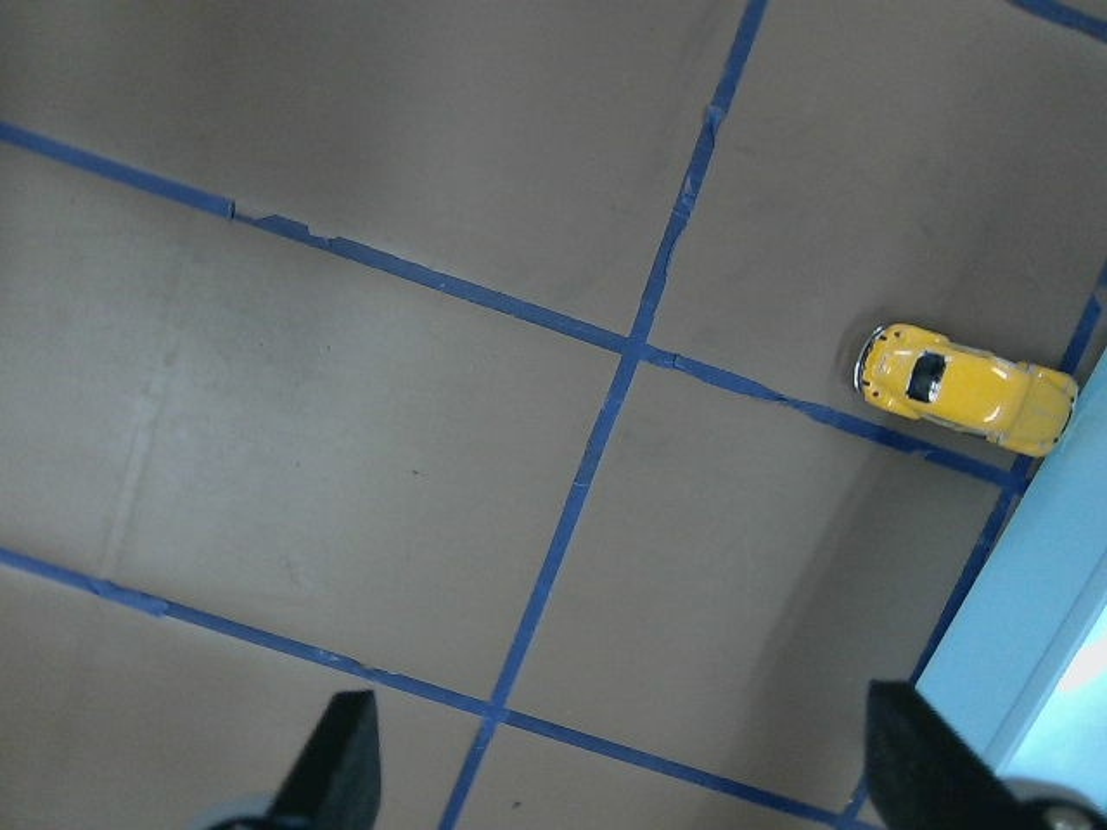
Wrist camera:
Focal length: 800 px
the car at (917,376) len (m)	0.12
